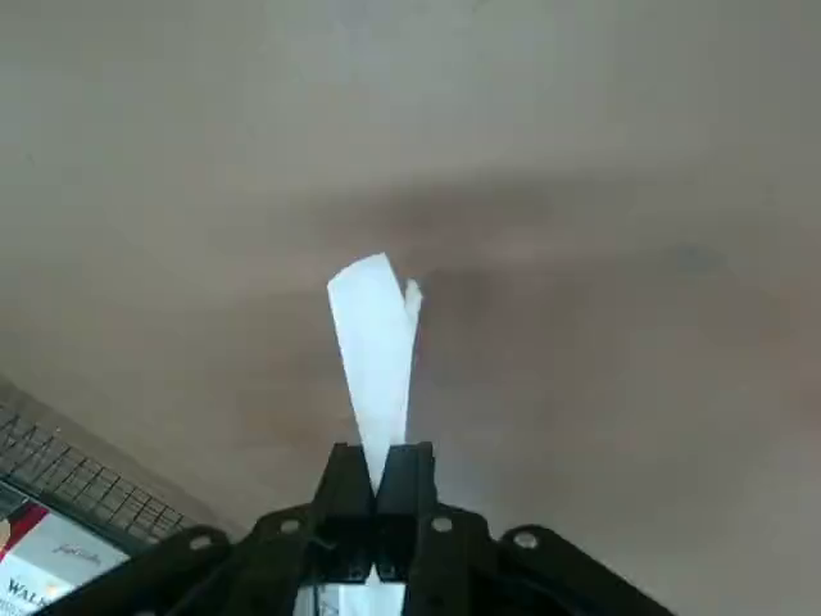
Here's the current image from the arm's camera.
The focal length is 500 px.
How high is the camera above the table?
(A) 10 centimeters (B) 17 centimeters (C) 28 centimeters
C
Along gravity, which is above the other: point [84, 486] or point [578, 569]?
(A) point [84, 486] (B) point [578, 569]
B
